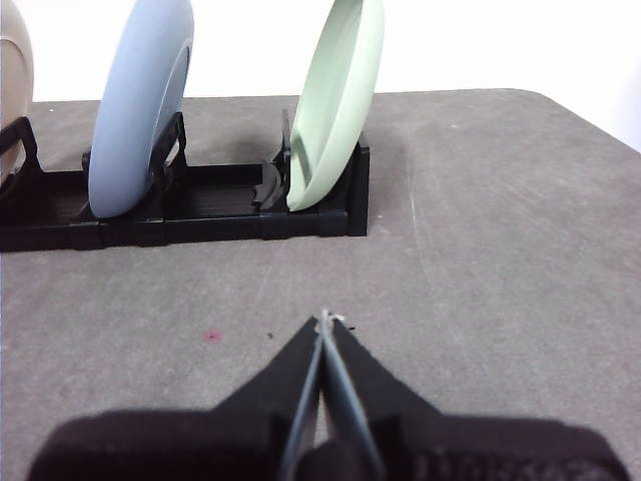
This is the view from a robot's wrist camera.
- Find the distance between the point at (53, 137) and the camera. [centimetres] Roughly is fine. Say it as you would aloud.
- Fifty-seven centimetres
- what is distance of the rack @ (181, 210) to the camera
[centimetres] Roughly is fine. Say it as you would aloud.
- Forty-one centimetres
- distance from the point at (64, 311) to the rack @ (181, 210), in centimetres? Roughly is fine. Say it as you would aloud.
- Fourteen centimetres
